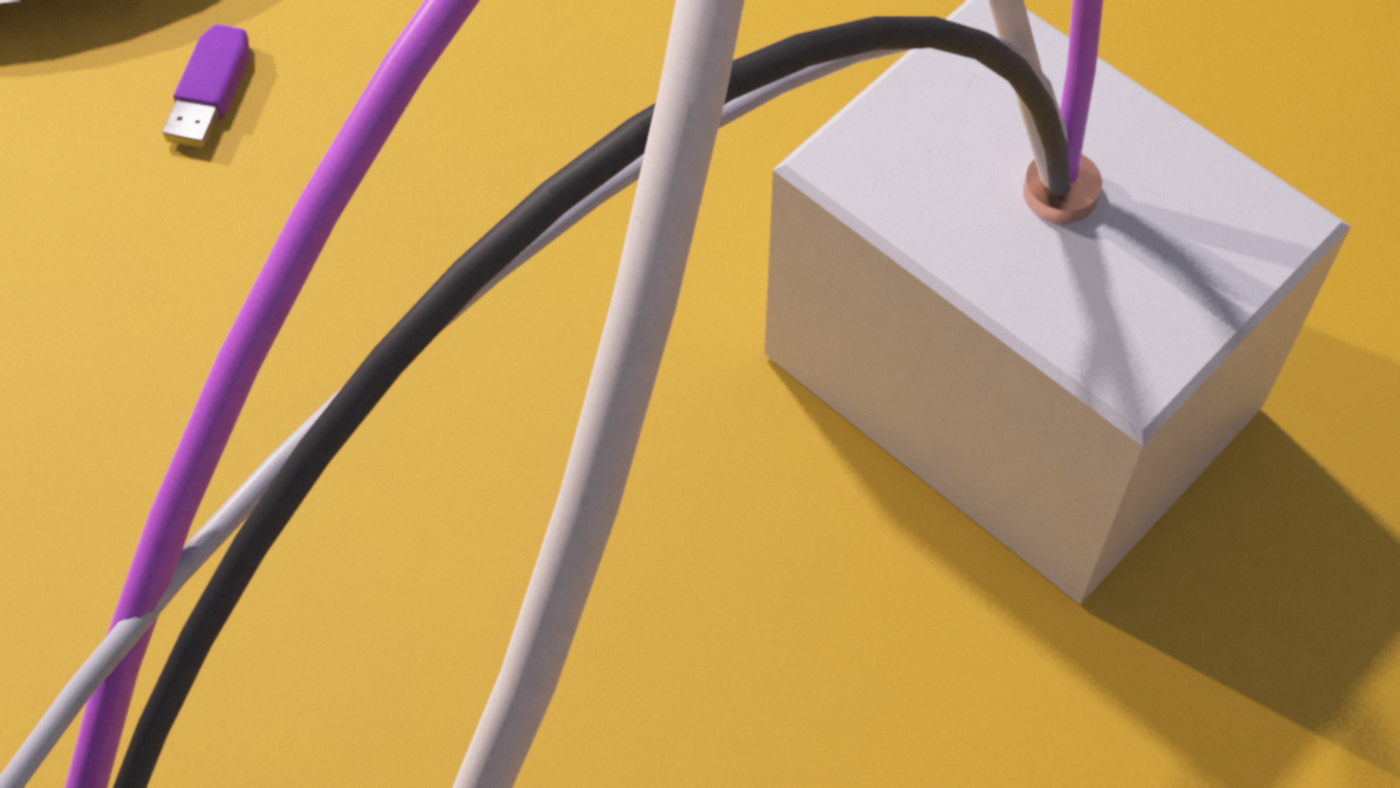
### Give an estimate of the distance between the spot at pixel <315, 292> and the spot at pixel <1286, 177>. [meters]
0.272

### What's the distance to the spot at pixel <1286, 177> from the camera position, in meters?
0.554

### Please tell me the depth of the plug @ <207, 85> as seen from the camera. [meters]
0.561

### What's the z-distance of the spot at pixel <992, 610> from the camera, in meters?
0.488

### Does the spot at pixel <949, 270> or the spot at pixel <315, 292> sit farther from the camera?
spot at pixel <315, 292>

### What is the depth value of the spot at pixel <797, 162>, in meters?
0.452

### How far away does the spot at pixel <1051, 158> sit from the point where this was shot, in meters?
0.409

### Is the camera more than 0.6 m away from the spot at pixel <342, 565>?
no

